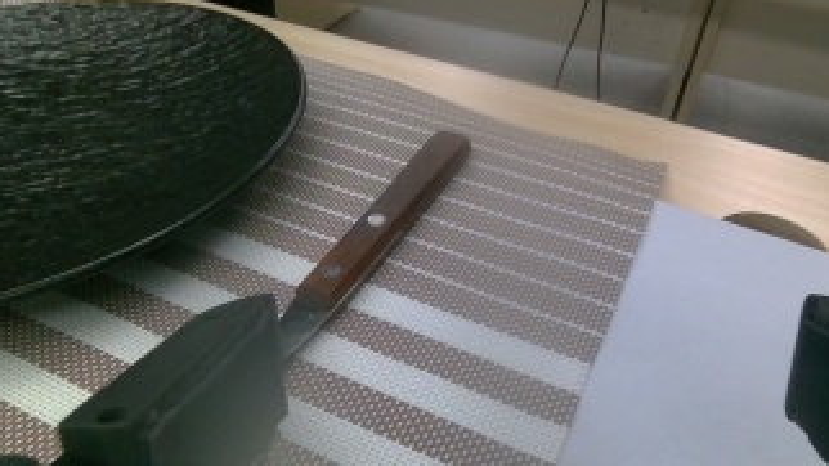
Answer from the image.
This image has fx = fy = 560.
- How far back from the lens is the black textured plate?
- 23.4 cm
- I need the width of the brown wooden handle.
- 1.5 cm
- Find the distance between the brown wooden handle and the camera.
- 20.9 cm
